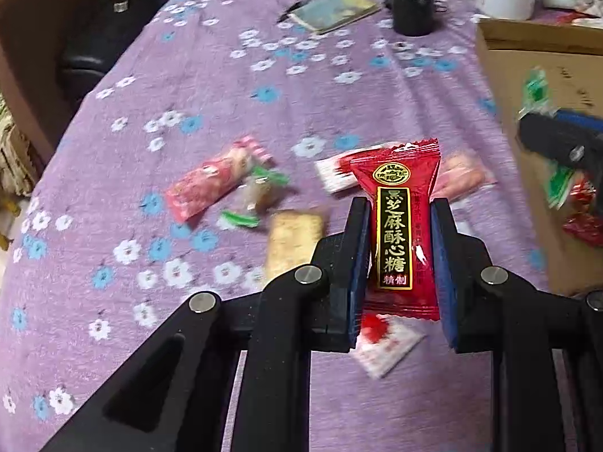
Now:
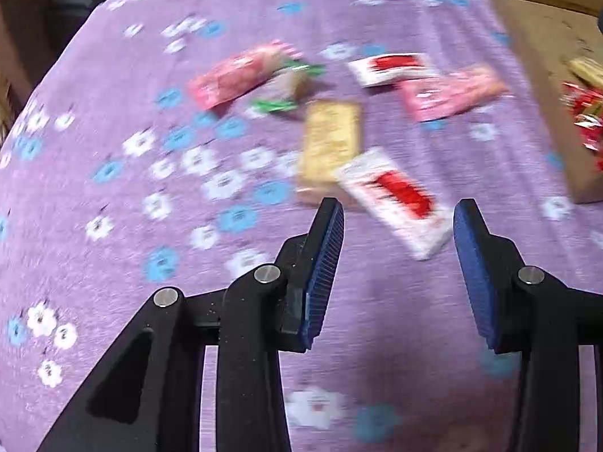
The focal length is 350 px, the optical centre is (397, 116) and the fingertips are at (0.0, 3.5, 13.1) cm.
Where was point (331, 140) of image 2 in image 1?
[292, 258]
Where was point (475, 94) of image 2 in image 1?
[449, 190]
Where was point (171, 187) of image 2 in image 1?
[155, 298]
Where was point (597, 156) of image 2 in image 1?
[582, 244]
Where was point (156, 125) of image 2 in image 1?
[140, 233]
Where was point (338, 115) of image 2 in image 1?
[300, 229]
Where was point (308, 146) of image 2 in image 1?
[271, 264]
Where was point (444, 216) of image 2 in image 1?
[398, 338]
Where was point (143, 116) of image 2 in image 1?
[129, 223]
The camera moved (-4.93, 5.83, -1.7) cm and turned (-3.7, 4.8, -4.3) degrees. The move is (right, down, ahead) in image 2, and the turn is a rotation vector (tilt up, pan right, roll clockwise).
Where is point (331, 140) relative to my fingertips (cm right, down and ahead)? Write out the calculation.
In image 1: (292, 258)
Lens distortion: too large to triangulate
Estimated depth ≈ 22.4 cm
Right of the camera = (x - centre x) · depth / focal length = (331 - 397) · 22.4 / 350 = -4.2 cm
Down from the camera = (y - centre y) · depth / focal length = (140 - 116) · 22.4 / 350 = 1.5 cm
Offset = (right, down, depth) - fingertips = (-4.2, 1.5, 22.4) - (0.0, 3.5, 13.1) = (-4.2, -2.0, 9.3) cm
Between the fingers? no
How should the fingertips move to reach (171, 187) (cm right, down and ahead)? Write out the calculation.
In image 1: (155, 298)
Lens distortion: too large to triangulate
Estimated depth ≈ 18.9 cm
Right of the camera ≈ -14.7 cm
Down from the camera ≈ 4.6 cm
Offset = (right, down, depth) - fingertips = (-14.7, 4.6, 18.9) - (0.0, 3.5, 13.1) = (-14.7, 1.1, 5.8) cm
Between the fingers? no
